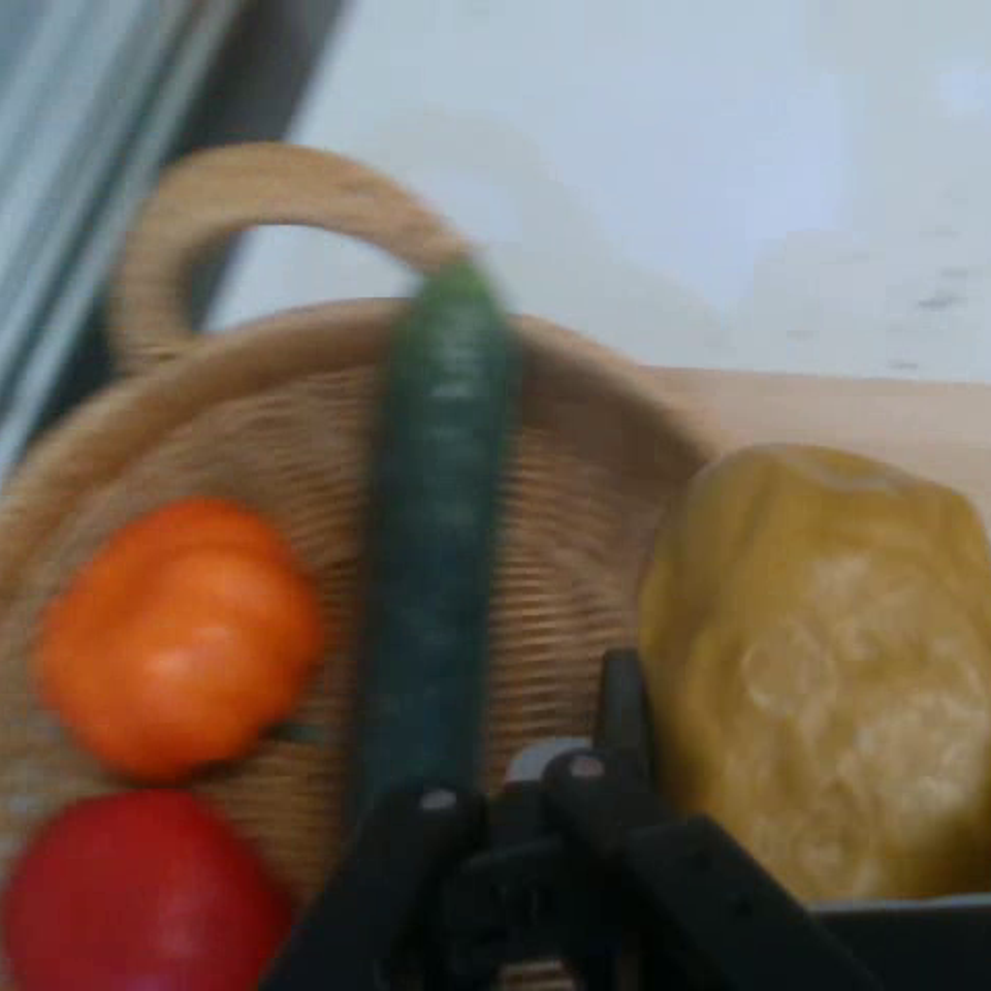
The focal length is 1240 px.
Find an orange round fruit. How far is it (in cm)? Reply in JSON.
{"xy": [180, 630], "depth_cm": 33.3}
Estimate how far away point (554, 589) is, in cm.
38.3
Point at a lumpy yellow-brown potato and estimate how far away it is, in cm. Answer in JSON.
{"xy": [830, 661], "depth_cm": 15.3}
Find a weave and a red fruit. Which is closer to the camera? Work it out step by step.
Weave: at (52, 517), depth ≈ 36.9 cm
Red fruit: at (135, 899), depth ≈ 31.4 cm
Compare the depths: 31.4 < 36.9
Closer: red fruit
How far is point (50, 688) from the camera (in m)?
0.344
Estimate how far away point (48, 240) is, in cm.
59.2
